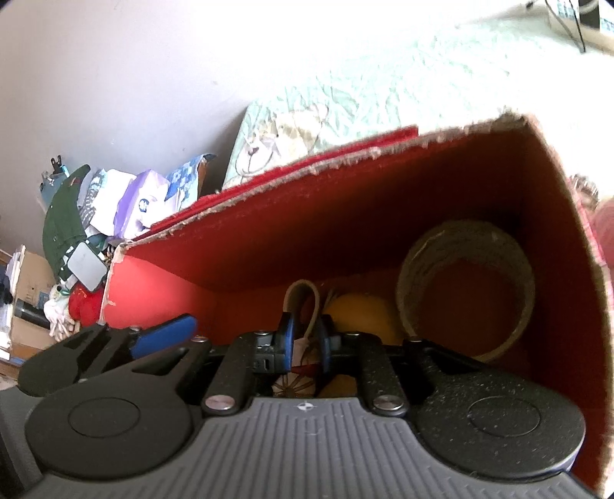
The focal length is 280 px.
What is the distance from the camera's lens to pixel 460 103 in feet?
0.821

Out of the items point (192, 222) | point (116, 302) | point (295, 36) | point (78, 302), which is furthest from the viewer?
point (78, 302)

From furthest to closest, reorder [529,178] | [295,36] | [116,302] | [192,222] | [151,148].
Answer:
1. [151,148]
2. [295,36]
3. [116,302]
4. [192,222]
5. [529,178]

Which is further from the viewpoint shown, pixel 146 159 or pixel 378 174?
pixel 146 159

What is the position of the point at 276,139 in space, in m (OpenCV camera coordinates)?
(-0.042, -0.150, 0.374)

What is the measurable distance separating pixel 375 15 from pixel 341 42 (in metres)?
0.074

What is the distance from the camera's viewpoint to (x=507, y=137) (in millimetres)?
89

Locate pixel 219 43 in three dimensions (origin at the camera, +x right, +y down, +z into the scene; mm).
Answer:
(-145, -341, 370)

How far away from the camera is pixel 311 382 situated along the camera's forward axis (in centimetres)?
17.4

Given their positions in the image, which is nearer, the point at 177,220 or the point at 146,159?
the point at 177,220

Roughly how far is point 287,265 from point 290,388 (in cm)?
9.1

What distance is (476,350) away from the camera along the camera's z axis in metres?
0.154

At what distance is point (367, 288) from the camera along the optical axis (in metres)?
0.218

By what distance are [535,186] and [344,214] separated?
0.099 m

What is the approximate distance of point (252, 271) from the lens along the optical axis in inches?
9.15

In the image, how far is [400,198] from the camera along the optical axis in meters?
0.137

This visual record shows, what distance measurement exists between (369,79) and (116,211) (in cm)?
49.2

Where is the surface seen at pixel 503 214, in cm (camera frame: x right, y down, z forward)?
(11.2, -2.0, 13.5)

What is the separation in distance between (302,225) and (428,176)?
75 mm

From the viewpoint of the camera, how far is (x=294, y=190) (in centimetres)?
13.6

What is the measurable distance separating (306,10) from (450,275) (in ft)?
1.369

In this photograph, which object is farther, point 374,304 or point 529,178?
point 374,304

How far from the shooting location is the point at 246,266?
0.221m
